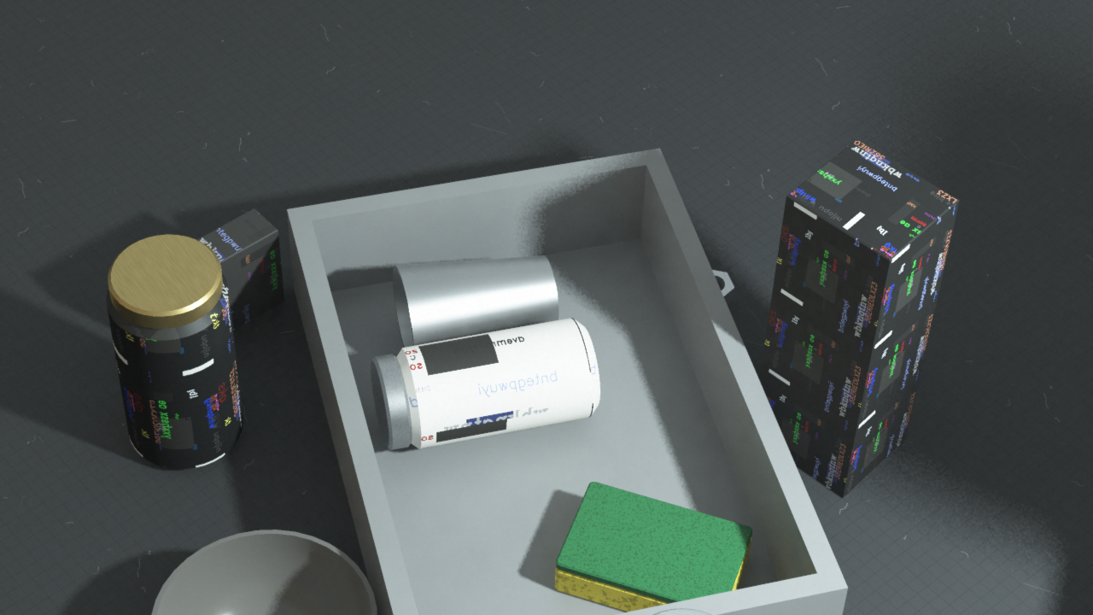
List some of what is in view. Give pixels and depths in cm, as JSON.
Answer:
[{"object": "box", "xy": [853, 311], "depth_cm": 135.0}, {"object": "jar", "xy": [175, 351], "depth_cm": 137.6}]

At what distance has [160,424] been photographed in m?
1.43

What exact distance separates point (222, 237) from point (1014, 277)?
551 millimetres

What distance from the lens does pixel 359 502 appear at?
1.38 metres

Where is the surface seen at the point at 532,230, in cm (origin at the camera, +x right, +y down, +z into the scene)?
(-1.0, -5.3, 157.8)

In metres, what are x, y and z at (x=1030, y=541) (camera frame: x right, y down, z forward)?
(0.306, 0.148, 1.445)

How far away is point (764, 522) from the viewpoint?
142.4 cm

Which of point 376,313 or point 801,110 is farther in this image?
point 801,110

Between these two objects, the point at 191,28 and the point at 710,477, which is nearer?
the point at 710,477

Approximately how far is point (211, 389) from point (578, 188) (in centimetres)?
30.2

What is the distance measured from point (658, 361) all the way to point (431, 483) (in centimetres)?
18.4

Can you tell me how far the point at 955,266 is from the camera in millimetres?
1607

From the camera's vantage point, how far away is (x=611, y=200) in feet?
5.17

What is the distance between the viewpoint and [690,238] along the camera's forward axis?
1.51 m

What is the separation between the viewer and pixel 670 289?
155.3cm

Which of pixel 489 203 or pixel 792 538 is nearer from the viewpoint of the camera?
pixel 792 538

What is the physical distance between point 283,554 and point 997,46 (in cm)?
73.2

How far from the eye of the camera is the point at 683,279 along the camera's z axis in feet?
4.97
